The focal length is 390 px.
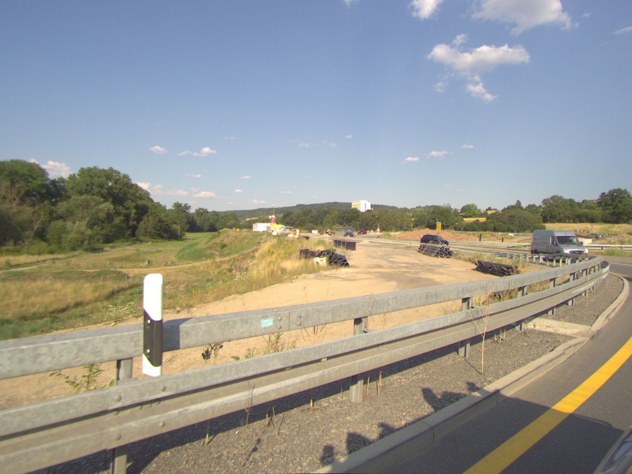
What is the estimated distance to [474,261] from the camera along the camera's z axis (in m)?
37.0

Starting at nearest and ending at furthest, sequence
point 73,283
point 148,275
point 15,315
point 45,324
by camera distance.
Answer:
point 45,324 → point 15,315 → point 73,283 → point 148,275

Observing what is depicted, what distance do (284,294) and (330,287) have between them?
2984 mm

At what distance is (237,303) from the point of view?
1271cm

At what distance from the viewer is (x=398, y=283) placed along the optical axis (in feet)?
61.5

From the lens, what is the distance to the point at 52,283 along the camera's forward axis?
190 ft

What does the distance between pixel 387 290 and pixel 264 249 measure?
65.3m

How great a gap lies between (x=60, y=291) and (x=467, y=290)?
52265 millimetres

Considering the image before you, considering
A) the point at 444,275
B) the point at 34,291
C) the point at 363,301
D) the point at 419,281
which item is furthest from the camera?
the point at 34,291

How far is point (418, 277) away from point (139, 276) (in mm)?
56134

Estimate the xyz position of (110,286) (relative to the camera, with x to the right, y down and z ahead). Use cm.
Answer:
(-2603, 610, 5080)

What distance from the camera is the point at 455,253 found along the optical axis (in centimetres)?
4278

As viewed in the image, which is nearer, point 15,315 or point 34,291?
point 15,315

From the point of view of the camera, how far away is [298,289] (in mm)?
16147

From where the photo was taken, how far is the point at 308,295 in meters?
14.4

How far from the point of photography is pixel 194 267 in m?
79.6

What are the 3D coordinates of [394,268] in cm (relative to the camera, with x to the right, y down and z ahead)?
(652, 247, 3201)

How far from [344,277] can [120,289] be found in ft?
137

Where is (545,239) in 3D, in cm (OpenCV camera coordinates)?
(1999, 25, 3356)

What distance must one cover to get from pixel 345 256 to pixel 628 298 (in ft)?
92.6

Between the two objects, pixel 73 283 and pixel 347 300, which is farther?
pixel 73 283

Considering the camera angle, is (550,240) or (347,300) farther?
(550,240)

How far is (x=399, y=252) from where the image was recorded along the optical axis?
45227 millimetres
